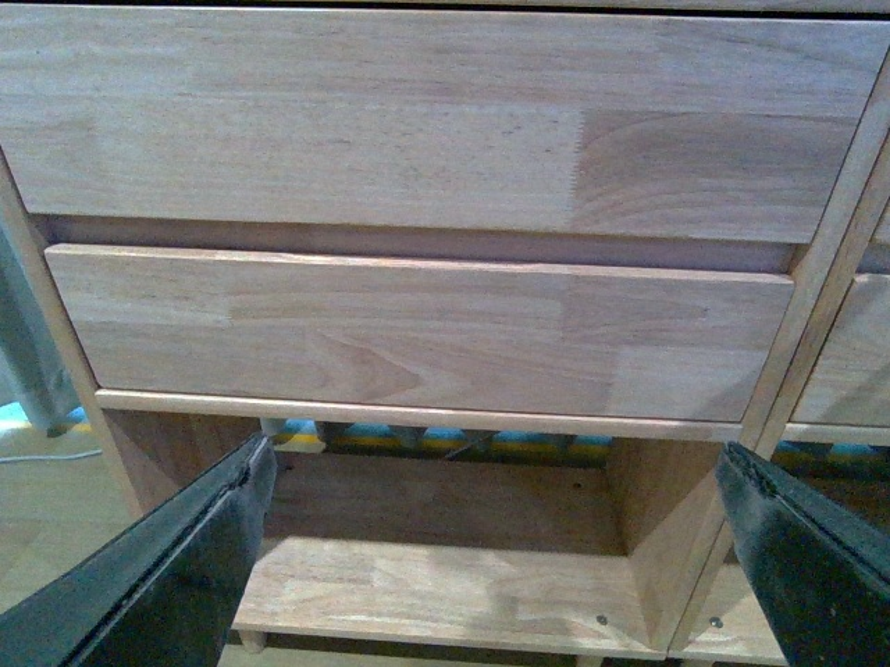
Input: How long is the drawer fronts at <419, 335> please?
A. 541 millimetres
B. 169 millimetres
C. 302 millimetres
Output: A
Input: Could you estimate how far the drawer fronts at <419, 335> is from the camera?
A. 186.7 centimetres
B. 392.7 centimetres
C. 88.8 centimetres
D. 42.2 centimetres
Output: D
